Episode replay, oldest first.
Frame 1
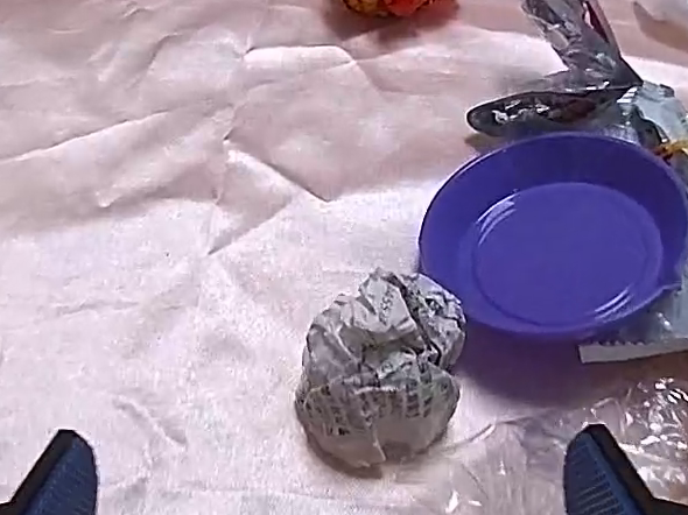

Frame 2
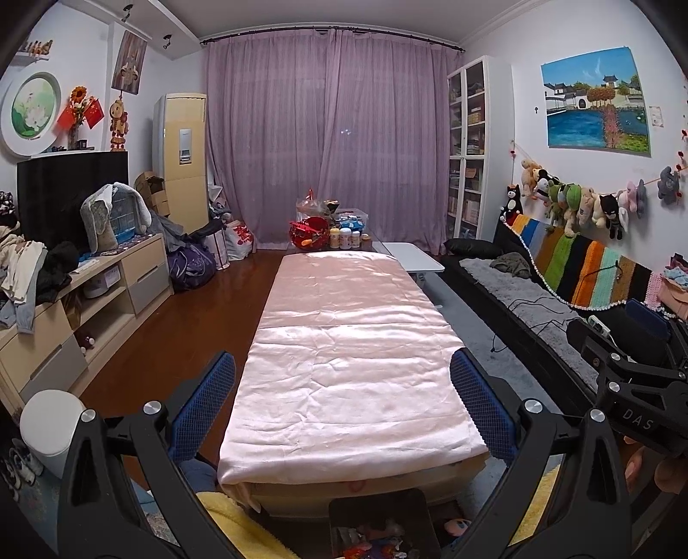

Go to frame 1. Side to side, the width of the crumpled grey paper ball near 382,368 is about 1.4 in.
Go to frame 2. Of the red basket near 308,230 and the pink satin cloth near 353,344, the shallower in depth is the pink satin cloth.
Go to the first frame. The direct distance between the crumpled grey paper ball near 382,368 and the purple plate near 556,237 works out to 2.9 in.
